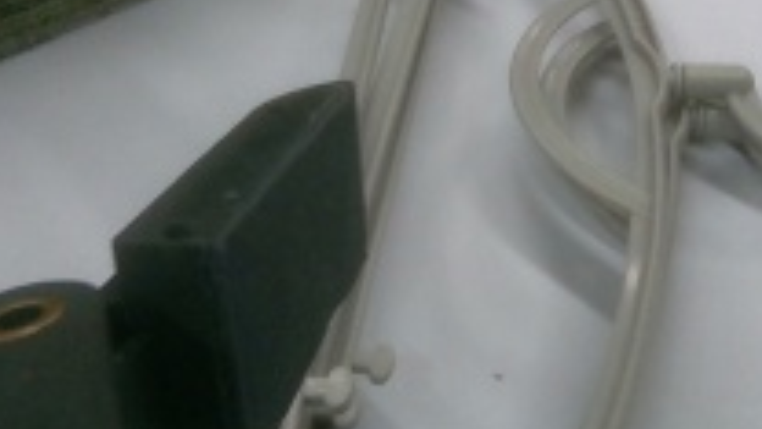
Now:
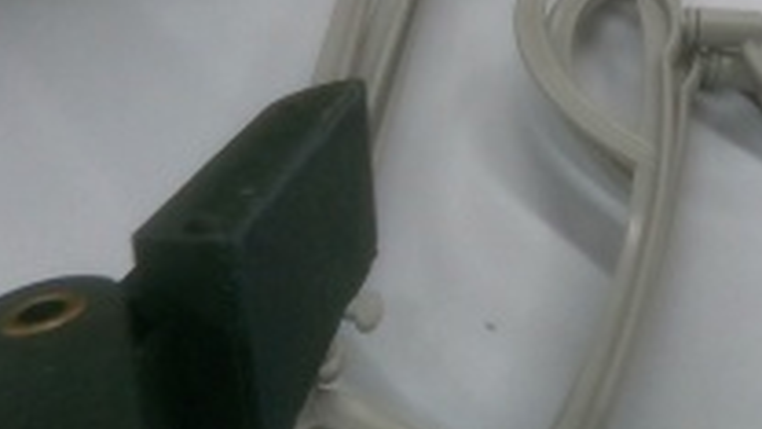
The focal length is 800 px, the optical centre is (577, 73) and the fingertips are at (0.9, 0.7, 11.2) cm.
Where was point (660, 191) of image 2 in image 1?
[656, 238]
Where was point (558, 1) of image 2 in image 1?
[551, 62]
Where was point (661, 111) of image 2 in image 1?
[653, 161]
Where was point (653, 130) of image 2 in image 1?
[647, 179]
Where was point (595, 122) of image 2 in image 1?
[591, 175]
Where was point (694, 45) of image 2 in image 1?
[681, 99]
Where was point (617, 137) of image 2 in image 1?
[613, 188]
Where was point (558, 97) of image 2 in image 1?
[554, 151]
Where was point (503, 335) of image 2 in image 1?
[510, 384]
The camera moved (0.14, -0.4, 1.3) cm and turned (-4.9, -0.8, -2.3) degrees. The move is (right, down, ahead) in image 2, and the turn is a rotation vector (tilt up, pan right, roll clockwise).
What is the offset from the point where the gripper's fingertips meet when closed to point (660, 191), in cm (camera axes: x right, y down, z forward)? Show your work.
In image 1: (656, 238)
Lens distortion: small
Corrected for the turn = (656, 238) rotated by (4.9, 0.8, 2.3) degrees = (661, 171)
Disparity in y = 171 - 191 = -20 px
Pixels from centre = 171 - 73 = 98 px
Depth = (focal length × move down - pixels from centre × move ahead) / disparity = (800 × (-0.4) - 98 × 1.3) / (-20) = (-320 - 127.4) / (-20) = -447.4 / (-20) = 22.4 cm
Right of the camera = (x - centre x) × depth / focal length = (660 - 577) × 22.4 / 800 = 2.3 cm
Down from the camera = (y - centre y) × depth / focal length = (191 - 73) × 22.4 / 800 = 3.3 cm
Offset = (right, down, depth) - fingertips = (2.3, 3.3, 22.4) - (0.9, 0.7, 11.2) = (1.4, 2.6, 11.2) cm
Between the fingers? no
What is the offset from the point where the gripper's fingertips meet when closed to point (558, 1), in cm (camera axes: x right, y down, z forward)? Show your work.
In image 1: (551, 62)
Lens distortion: small
Corrected for the turn = (551, 62) rotated by (4.9, 0.8, 2.3) degrees = (564, -7)
Disparity in y = -7 - 1 = -8 px, too small to triangulate
Depth ≈ 29.2 cm
Right of the camera = (x - centre x) × depth / focal length = (558 - 577) × 29.2 / 800 = -0.7 cm
Down from the camera = (y - centre y) × depth / focal length = (1 - 73) × 29.2 / 800 = -2.6 cm
Offset = (right, down, depth) - fingertips = (-0.7, -2.6, 29.2) - (0.9, 0.7, 11.2) = (-1.6, -3.3, 18.0) cm
Between the fingers? no
